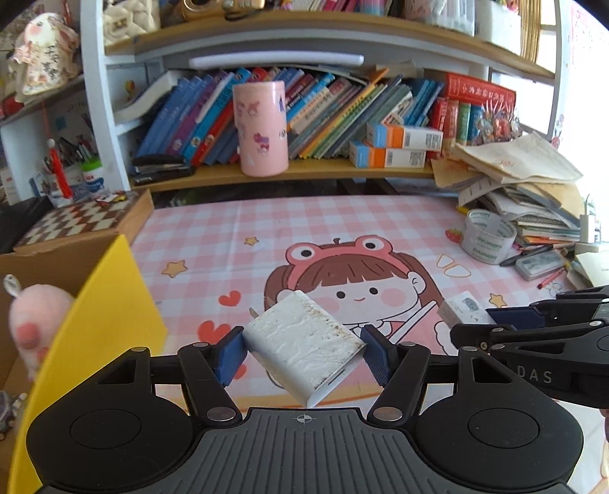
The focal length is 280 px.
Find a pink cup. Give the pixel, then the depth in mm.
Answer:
(260,129), 412 mm

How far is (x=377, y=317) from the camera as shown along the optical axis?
0.272 m

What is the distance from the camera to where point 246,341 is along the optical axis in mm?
135

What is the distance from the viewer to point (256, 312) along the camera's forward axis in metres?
0.280

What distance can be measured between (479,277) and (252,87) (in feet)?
1.391

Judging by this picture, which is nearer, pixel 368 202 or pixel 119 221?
pixel 119 221

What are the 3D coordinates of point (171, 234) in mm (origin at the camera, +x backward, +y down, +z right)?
(-400, -42, -206)

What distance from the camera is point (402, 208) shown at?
455mm

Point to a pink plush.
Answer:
[36, 322]

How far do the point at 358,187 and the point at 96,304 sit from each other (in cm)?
65.5

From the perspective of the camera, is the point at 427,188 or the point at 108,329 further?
the point at 427,188

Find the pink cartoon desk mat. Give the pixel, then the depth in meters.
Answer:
(343,227), 0.405 meters

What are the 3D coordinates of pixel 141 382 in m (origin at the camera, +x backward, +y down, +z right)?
(-0.067, 0.035, -0.048)

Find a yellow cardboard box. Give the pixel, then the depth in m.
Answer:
[98, 322], 0.145 m

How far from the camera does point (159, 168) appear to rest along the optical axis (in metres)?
0.478

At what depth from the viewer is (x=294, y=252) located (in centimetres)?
35.8

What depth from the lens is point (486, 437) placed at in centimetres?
4.4

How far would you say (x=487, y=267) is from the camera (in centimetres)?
32.9

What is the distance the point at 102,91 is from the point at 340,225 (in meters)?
0.472

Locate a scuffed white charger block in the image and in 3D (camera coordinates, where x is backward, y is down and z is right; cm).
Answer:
(305, 347), at (-12.8, 4.0, -0.1)

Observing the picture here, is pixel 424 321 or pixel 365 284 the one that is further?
pixel 365 284

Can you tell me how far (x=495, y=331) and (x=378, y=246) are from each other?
0.245 m

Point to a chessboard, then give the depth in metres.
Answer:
[80,220], 0.361 metres
